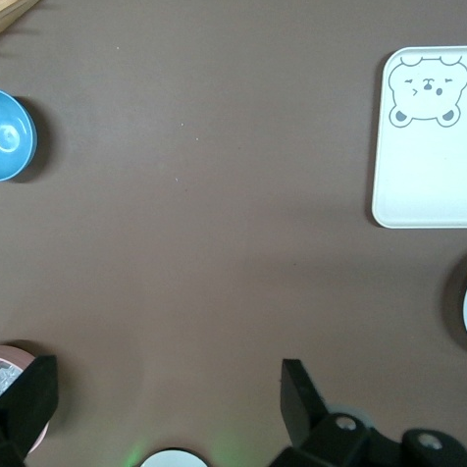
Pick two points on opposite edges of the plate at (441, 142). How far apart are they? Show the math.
Real span ≈ 26.8 cm
Opposite edges: (438, 47), (438, 227)
Span in the image = 227 − 47 = 180 px
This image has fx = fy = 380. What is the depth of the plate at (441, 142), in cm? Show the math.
Distance = focal length × real span ÷ span in the image = 380 × 26.8 ÷ 180 = 56.6 cm
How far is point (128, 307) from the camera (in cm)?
65.7
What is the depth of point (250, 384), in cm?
67.5
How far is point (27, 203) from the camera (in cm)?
63.0
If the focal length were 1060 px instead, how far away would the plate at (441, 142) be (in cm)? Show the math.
Distance = focal length × real span ÷ span in the image = 1060 × 26.8 ÷ 180 = 157.8 cm
